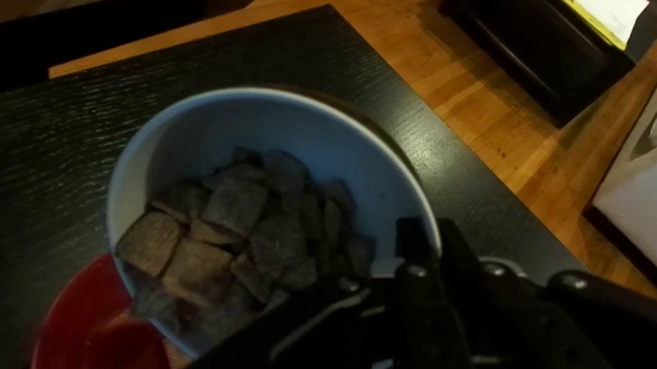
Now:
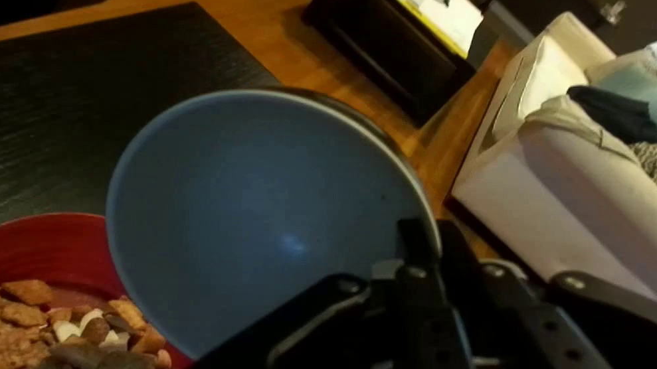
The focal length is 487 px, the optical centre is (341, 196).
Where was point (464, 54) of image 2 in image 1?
[622, 45]
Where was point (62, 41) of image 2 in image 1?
[203, 51]
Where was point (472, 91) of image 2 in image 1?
[628, 87]
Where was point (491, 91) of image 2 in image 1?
[652, 87]
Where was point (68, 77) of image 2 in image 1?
[205, 86]
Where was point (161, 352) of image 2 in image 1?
out of view
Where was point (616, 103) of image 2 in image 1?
out of view
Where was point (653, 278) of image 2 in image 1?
out of view
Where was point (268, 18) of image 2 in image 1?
[403, 10]
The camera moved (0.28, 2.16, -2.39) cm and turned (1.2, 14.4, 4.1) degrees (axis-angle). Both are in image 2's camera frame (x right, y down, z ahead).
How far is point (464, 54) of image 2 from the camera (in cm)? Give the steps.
Match in image 1: (622, 45)
Lens distortion: small
With the camera's turn undone = (622, 45) rotated by (-1.2, -14.4, -4.1) degrees = (466, 57)
Parallax in y = 57 − 54 = 3 px, too small to triangulate
Depth by eye ≈ 219.4 cm
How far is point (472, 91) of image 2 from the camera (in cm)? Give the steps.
Match in image 1: (628, 87)
Lens distortion: small
With the camera's turn undone = (628, 87) rotated by (-1.2, -14.4, -4.1) degrees = (474, 94)
Parallax in y = 94 − 91 = 3 px, too small to triangulate
Depth by eye ≈ 325.9 cm
